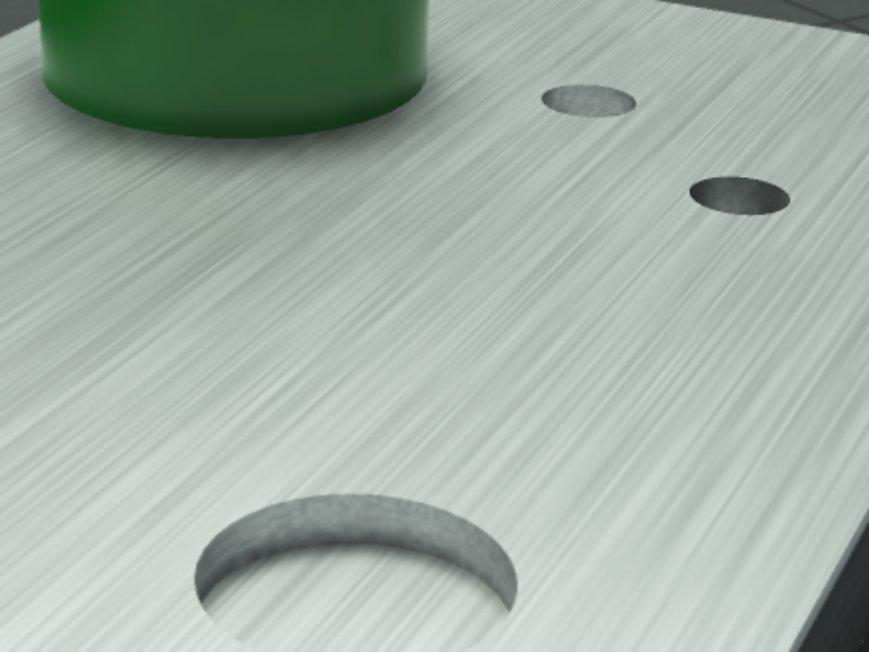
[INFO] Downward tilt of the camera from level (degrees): 26
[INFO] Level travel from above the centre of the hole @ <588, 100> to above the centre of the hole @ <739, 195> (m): 0.036
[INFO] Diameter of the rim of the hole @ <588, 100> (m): 0.013
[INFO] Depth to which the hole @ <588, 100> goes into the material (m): 0.004
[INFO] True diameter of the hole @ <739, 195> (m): 0.012
